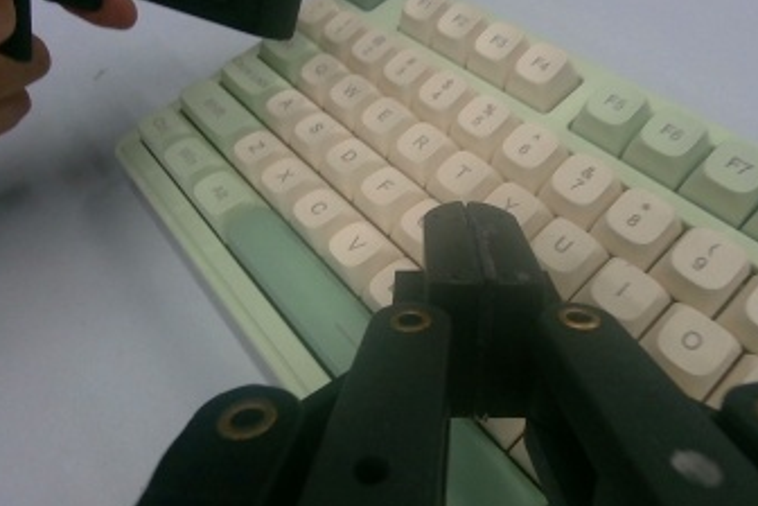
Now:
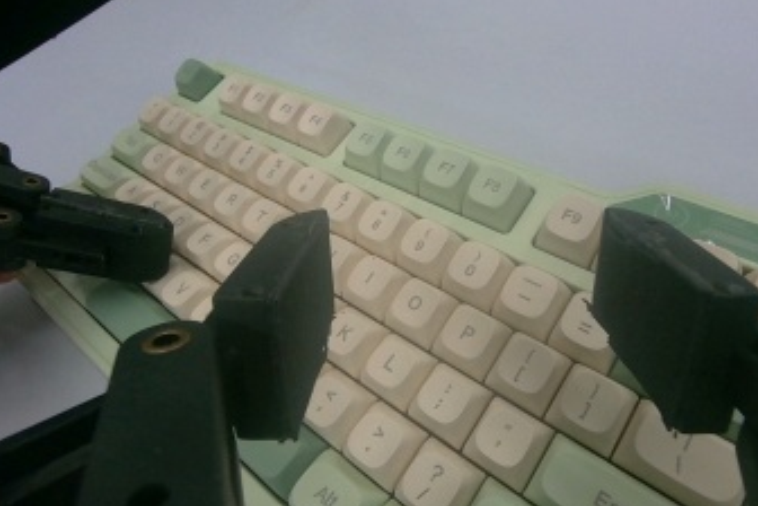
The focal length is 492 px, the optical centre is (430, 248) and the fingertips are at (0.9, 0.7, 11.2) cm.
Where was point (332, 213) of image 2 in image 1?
[568, 192]
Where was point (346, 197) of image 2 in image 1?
[588, 174]
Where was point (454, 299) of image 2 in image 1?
[743, 346]
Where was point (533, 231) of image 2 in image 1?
out of view
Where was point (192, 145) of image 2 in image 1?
[368, 63]
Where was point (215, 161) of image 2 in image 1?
[396, 89]
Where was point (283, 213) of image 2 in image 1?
[493, 177]
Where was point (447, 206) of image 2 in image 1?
[720, 215]
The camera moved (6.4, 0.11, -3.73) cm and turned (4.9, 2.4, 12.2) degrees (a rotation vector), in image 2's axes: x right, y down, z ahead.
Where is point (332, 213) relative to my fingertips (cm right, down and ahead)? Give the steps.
In image 1: (568, 192)
Lens distortion: small
Corrected for the turn = (568, 192) rotated by (-4.9, -2.4, -12.2) degrees = (535, 209)
Shift in x = 535 − 332 = 203 px
Pixels from centre = 535 − 430 = 105 px
Depth = (focal length × move right − pixels from centre × move ahead) ÷ shift = (492 × 6.4 − 105 × (-3.73)) ÷ 203 = (3148.8 − (-391.65)) ÷ 203 = 3540.45 ÷ 203 = 17.4 cm
Right of the camera = (x − centre x) × depth ÷ focal length = (332 − 430) × 17.4 ÷ 492 = -3.5 cm
Down from the camera = (y − centre y) × depth ÷ focal length = (213 − 248) × 17.4 ÷ 492 = -1.2 cm
From the fingertips = (right, down, depth) − fingertips = (-3.5, -1.2, 17.4) − (0.9, 0.7, 11.2) = (-4.4, -1.9, 6.2) cm
Would the fingertips close on that exact spot? no
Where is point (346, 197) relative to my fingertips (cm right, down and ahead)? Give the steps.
In image 1: (588, 174)
Lens distortion: small
Corrected for the turn = (588, 174) rotated by (-4.9, -2.4, -12.2) degrees = (550, 188)
Shift in x = 550 − 346 = 204 px
Pixels from centre = 550 − 430 = 120 px
Depth = (focal length × move right − pixels from centre × move ahead) ÷ shift = (492 × 6.4 − 120 × (-3.73)) ÷ 204 = (3148.8 − (-447.6)) ÷ 204 = 3596.4 ÷ 204 = 17.6 cm
Right of the camera = (x − centre x) × depth ÷ focal length = (346 − 430) × 17.6 ÷ 492 = -3.0 cm
Down from the camera = (y − centre y) × depth ÷ focal length = (197 − 248) × 17.6 ÷ 492 = -1.8 cm
From the fingertips = (right, down, depth) − fingertips = (-3.0, -1.8, 17.6) − (0.9, 0.7, 11.2) = (-3.9, -2.5, 6.4) cm
Would the fingertips close on that exact spot? no
